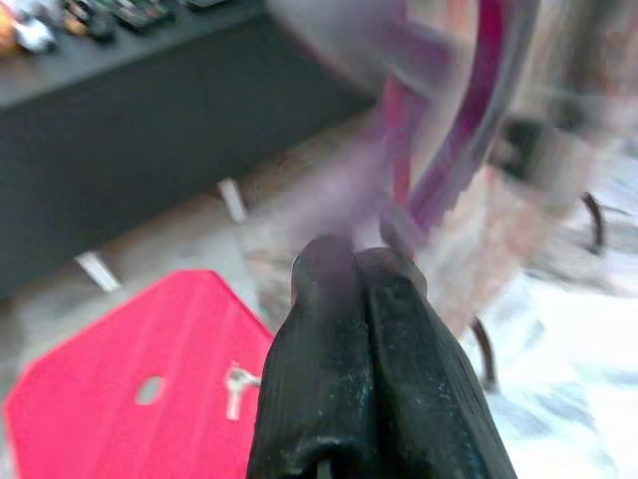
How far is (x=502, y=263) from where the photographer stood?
606 mm

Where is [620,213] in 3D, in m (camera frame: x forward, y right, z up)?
(1.023, 0.759, 0.070)

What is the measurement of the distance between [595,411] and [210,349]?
710mm

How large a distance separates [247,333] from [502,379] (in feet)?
1.933

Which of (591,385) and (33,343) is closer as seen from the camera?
(591,385)

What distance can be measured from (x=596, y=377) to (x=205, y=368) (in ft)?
2.450

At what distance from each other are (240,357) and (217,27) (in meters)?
0.669

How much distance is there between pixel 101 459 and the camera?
0.370m

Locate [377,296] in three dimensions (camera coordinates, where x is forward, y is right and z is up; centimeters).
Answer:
(6.9, 0.9, -1.0)

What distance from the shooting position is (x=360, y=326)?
0.212 feet

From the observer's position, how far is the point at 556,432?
2.347 feet

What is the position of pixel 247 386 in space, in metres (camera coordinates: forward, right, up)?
(0.395, -0.072, -0.142)

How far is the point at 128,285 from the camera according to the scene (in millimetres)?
1045

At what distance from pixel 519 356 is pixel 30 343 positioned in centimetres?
111.1

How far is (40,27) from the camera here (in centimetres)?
78.7

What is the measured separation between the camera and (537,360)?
80.9 cm

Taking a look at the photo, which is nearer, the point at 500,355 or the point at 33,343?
the point at 500,355

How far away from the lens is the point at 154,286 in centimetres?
48.7

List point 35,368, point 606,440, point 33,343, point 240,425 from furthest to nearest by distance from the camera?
point 33,343 → point 606,440 → point 35,368 → point 240,425

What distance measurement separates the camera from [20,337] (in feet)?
3.248

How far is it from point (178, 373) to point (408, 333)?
16.07 inches

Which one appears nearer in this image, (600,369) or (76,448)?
(76,448)

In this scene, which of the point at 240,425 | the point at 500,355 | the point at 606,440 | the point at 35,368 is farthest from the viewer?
the point at 500,355
